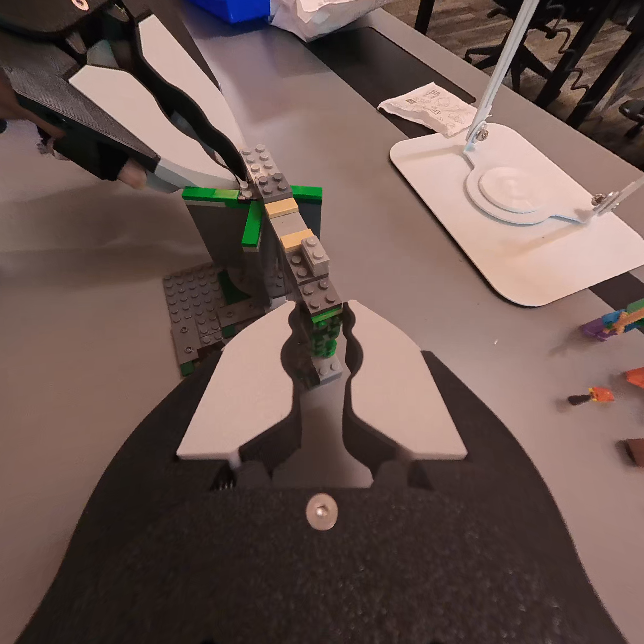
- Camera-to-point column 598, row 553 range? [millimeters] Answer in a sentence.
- As far as I can tell, point column 598, row 553 is 148 mm from the camera.
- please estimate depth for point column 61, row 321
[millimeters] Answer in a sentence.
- The distance from the camera to point column 61, row 321 is 197 mm.
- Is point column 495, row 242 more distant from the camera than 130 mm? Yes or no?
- yes
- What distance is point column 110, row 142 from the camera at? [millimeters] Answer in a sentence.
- Along the camera's viewing axis, point column 110, row 142 is 128 mm out.
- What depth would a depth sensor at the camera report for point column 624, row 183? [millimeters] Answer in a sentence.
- In camera coordinates, point column 624, row 183 has a depth of 292 mm.
